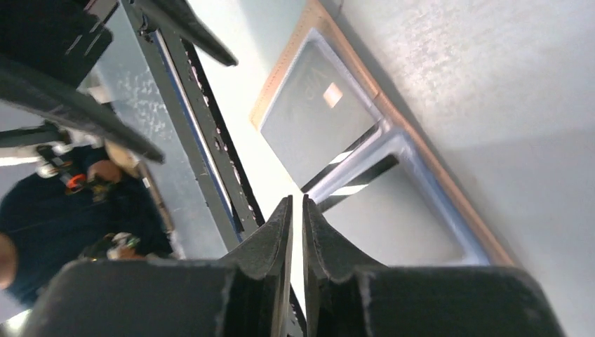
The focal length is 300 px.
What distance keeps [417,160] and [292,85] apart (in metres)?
0.088

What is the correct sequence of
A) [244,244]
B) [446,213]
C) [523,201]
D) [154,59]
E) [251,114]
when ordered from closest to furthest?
[244,244] → [523,201] → [446,213] → [251,114] → [154,59]

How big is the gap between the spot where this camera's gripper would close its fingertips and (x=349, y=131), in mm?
48

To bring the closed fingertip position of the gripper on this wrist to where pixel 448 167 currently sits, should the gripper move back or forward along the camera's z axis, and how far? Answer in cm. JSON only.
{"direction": "back", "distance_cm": 2.3}

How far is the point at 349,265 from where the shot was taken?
0.072 metres

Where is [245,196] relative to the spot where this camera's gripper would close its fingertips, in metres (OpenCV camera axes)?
(-0.052, 0.011, 0.149)

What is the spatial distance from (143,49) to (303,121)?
0.925 ft

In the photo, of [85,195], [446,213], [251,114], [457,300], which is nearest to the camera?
[457,300]

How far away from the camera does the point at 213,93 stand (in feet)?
0.895

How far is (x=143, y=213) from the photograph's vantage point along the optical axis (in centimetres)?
101.5

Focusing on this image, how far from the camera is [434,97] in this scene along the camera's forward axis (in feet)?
0.395

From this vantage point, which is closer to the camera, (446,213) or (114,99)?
(446,213)

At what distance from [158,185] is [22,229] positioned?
2.035 feet

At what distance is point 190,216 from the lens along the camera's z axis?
49.4 cm

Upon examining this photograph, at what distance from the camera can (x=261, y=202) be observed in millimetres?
280

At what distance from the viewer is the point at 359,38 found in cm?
13.7

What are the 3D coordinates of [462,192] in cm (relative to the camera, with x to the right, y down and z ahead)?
(6.8, 1.0, 12.6)

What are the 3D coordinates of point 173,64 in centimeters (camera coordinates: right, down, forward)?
(-13.4, -11.0, 31.8)

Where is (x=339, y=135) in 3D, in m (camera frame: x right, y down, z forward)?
(0.022, -0.019, 0.169)

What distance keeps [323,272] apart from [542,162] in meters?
0.089

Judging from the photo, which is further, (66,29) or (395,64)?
(66,29)

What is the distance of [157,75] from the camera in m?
0.357

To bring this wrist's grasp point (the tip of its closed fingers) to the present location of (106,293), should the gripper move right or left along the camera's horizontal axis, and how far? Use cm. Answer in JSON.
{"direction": "left", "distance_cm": 1.8}

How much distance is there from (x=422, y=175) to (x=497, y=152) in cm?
3.2

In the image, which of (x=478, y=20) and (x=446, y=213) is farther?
(x=446, y=213)

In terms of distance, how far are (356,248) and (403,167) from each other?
0.231ft

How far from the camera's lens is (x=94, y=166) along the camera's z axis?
935 mm
